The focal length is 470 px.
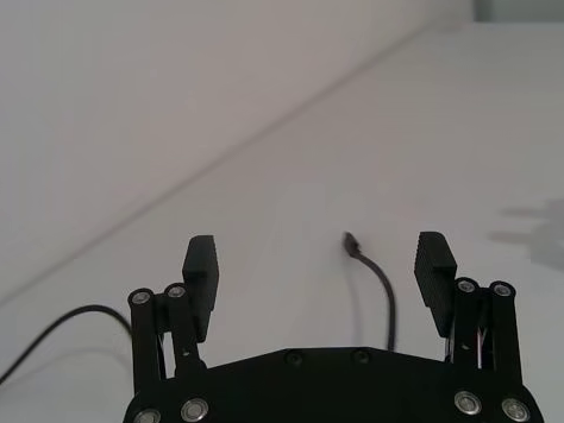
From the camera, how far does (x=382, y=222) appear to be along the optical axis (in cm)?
39.8

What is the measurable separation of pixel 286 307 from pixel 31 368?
20.4 centimetres

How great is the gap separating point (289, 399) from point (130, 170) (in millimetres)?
433

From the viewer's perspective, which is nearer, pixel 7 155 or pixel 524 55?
pixel 7 155

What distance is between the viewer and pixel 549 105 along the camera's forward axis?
1.566 ft

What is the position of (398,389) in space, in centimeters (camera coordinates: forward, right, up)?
(10.5, 2.6, -4.0)

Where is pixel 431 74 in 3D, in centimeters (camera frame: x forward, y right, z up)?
(62.4, 20.3, 18.7)

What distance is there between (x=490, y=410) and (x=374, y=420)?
25mm

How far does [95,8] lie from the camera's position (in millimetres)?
430

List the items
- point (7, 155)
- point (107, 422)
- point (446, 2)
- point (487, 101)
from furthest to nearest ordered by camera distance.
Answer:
point (446, 2) → point (487, 101) → point (7, 155) → point (107, 422)

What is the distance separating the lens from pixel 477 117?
0.50 m

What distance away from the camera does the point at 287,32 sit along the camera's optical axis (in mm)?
607

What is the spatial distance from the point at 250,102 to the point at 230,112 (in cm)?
3.5

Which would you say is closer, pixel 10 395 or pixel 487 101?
pixel 10 395

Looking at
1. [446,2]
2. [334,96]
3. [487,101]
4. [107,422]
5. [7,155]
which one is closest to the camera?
[107,422]

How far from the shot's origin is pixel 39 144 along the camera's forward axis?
1.402 ft

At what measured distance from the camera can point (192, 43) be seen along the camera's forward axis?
51.1 centimetres

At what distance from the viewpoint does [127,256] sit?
18.37 inches

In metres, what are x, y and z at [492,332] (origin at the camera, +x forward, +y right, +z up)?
(0.133, 0.061, -0.035)

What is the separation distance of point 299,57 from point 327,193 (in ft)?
0.85

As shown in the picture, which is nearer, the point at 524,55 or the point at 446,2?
the point at 524,55

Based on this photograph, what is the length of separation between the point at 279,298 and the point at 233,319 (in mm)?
38

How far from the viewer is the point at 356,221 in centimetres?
41.0
